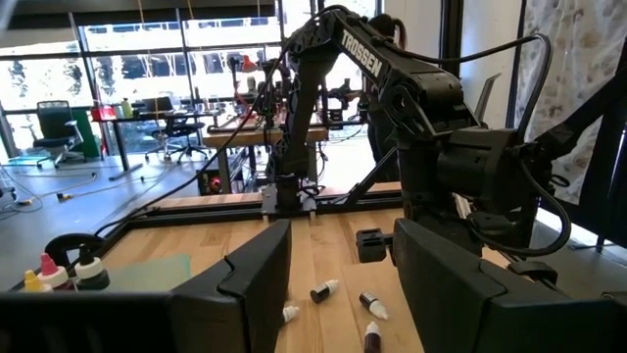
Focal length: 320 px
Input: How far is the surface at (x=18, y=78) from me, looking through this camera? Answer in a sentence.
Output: The range from the camera to the surface at (x=18, y=78) is 388.1 cm.
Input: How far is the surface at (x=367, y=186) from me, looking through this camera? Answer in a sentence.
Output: The range from the camera to the surface at (x=367, y=186) is 76.1 cm.
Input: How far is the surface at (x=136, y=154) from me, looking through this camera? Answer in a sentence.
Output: The range from the camera to the surface at (x=136, y=154) is 426.1 cm.
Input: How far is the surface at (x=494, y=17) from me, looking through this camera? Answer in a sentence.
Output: The range from the camera to the surface at (x=494, y=17) is 293.1 cm.
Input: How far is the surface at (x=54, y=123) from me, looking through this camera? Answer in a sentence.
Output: The range from the camera to the surface at (x=54, y=123) is 403.4 cm.
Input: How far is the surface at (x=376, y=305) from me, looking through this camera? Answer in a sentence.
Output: The range from the camera to the surface at (x=376, y=305) is 42.2 cm.
